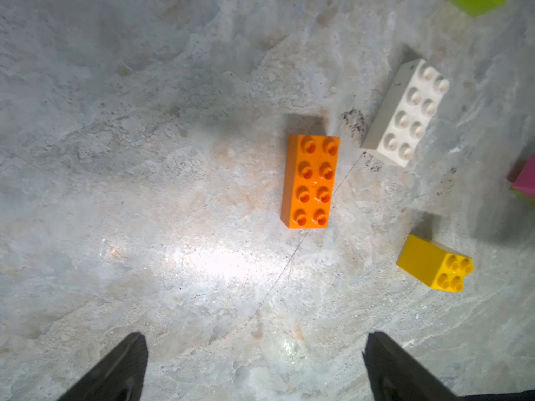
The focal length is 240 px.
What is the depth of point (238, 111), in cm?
16.3
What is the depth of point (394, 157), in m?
0.180
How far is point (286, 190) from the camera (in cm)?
18.0
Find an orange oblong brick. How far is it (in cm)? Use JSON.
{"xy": [310, 181], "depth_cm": 16.9}
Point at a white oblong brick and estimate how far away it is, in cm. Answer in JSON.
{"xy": [404, 112], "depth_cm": 17.1}
